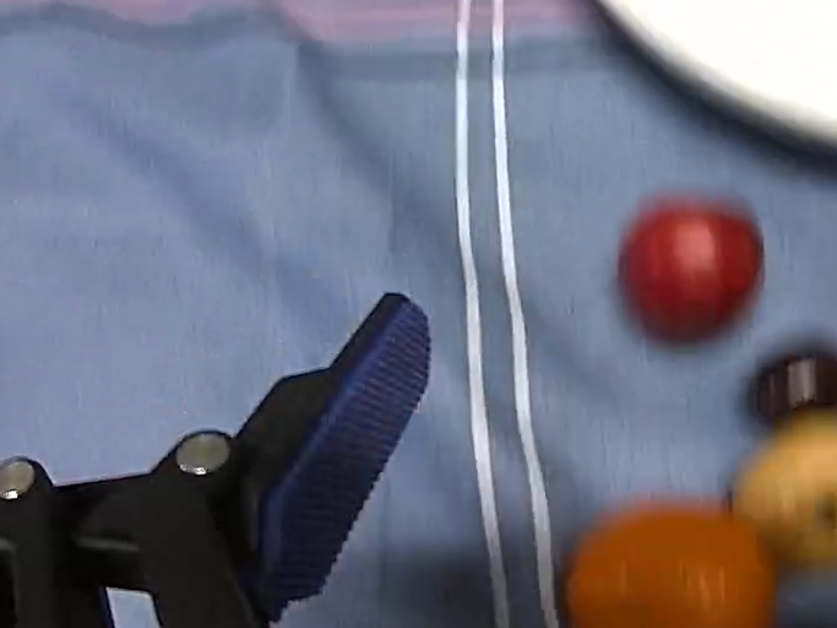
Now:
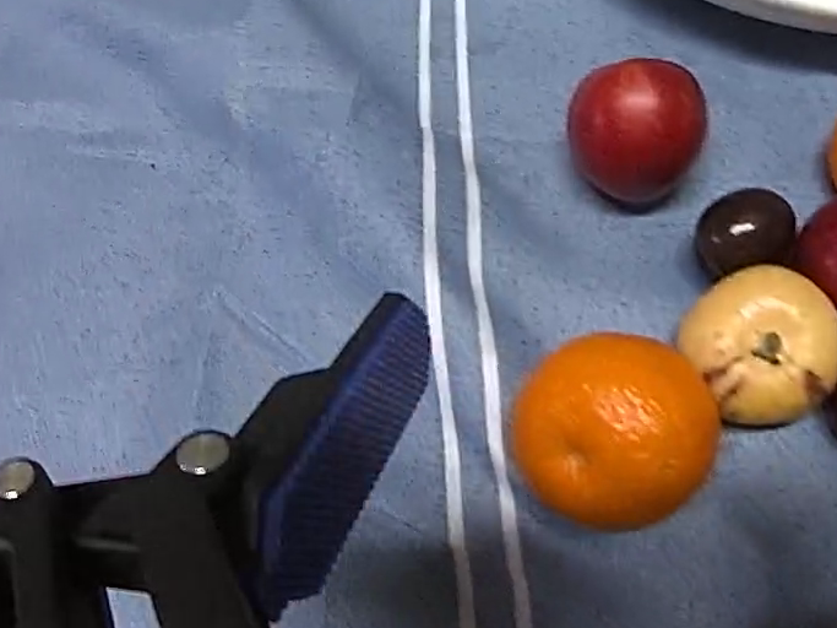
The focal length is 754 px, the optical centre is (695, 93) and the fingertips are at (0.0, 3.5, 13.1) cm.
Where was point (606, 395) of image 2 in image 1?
[665, 572]
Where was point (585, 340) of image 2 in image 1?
[640, 506]
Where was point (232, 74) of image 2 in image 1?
[255, 176]
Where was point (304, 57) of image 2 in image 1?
[334, 162]
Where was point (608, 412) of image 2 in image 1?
[668, 588]
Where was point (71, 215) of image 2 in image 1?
[85, 322]
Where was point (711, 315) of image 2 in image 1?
[768, 471]
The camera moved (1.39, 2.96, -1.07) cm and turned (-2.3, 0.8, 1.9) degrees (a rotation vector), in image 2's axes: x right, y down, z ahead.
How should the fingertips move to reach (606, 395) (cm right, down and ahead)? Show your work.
Match in image 1: (665, 572)
Lens distortion: too large to triangulate
Depth by eye ~ 14.6 cm
Right of the camera ~ -1.9 cm
Down from the camera ~ 6.2 cm
Offset = (right, down, depth) - fingertips = (-1.9, 6.2, 14.6) - (0.0, 3.5, 13.1) = (-1.9, 2.7, 1.5) cm
Between the fingers? no
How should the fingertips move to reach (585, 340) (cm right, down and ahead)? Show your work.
Match in image 1: (640, 506)
Lens distortion: too large to triangulate
Depth by eye ~ 15.9 cm
Right of the camera ~ -2.4 cm
Down from the camera ~ 5.5 cm
Offset = (right, down, depth) - fingertips = (-2.4, 5.5, 15.9) - (0.0, 3.5, 13.1) = (-2.4, 2.0, 2.8) cm
Between the fingers? no
